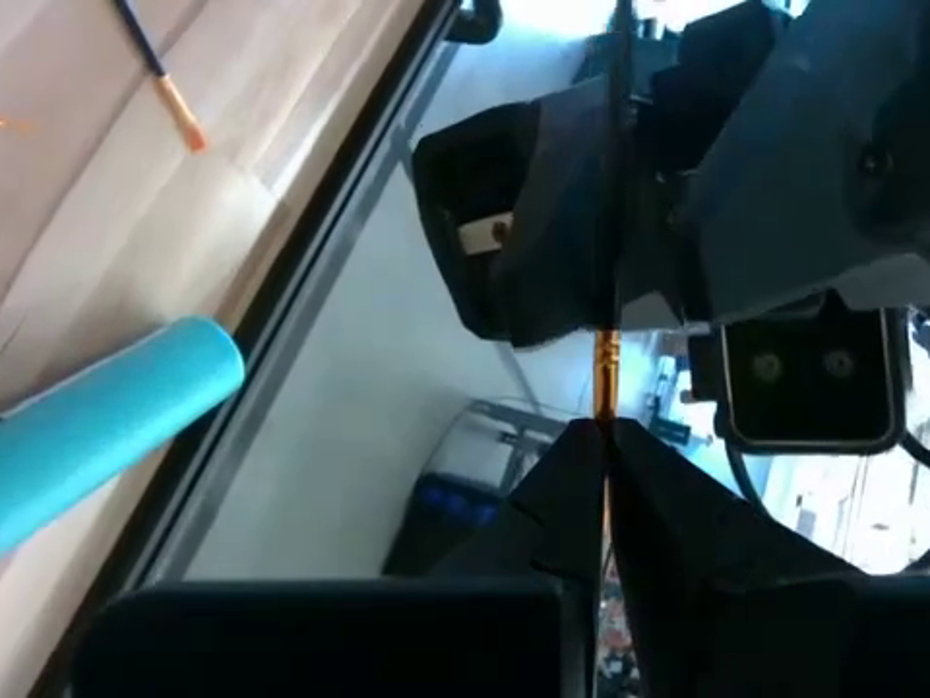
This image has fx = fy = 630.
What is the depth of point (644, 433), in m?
0.099
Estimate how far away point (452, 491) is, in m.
2.642
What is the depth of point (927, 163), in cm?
11.0
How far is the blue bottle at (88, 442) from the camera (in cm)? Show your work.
Real size ≈ 4.8 cm
Edges: (57, 385), (109, 480)
Size in pixels = √((109 − 57)² + (480 − 385)²) = 108 px
Distance = focal length × real size / size in pixels = 630 × 4.8 / 108 = 28.0 cm
